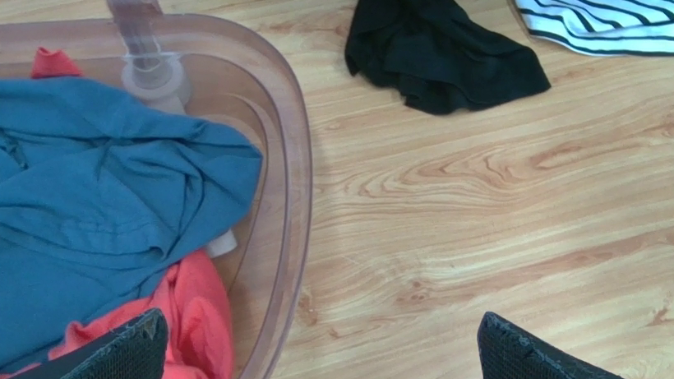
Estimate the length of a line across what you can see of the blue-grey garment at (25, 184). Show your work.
Physical size ≈ 19.9 cm
Edge pixels: (25, 355), (26, 80)
Size in pixels = √((26 − 25)² + (355 − 80)²) = 275 px
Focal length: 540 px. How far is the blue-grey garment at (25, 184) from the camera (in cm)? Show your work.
Distance from the camera = focal length × physical size ÷ size in pixels = 540 × 19.9 ÷ 275 = 39.1 cm
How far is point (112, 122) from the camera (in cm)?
40.0
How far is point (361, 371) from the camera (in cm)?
41.0
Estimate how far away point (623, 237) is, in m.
0.448
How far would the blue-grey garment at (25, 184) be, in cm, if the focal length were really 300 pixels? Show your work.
Distance from the camera = focal length × physical size ÷ size in pixels = 300 × 19.9 ÷ 275 = 21.7 cm
